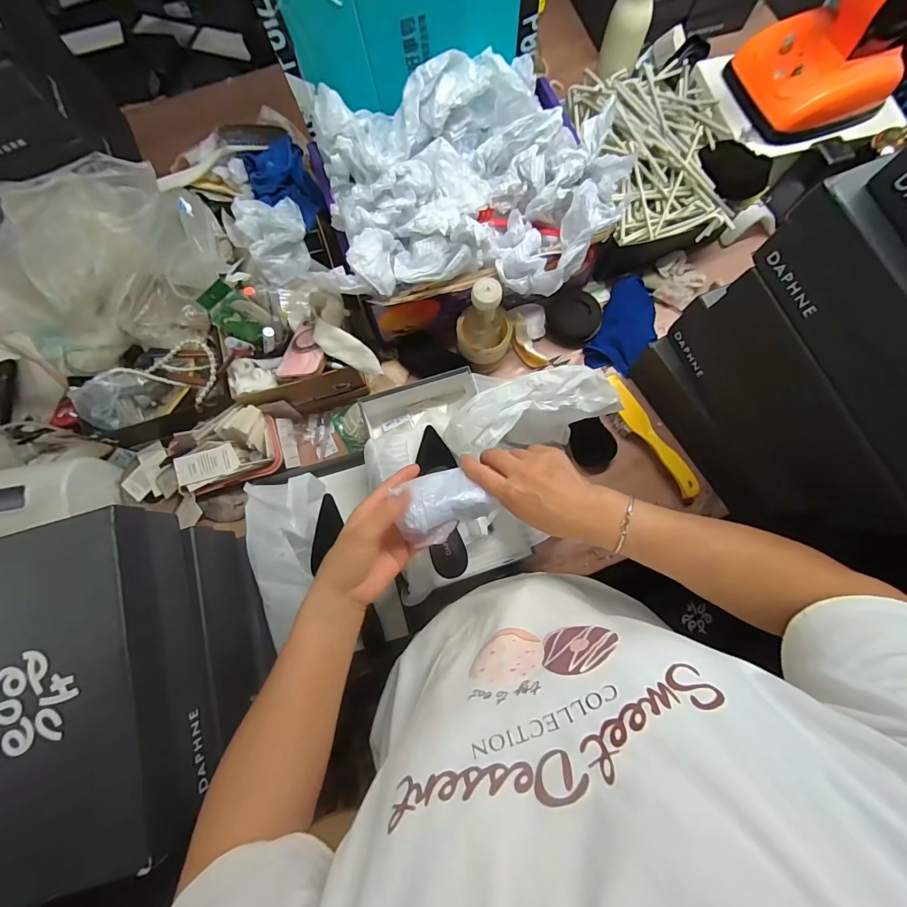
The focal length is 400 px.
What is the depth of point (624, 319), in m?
0.692
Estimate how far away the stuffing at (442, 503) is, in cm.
39.4
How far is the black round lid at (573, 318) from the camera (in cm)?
70.3
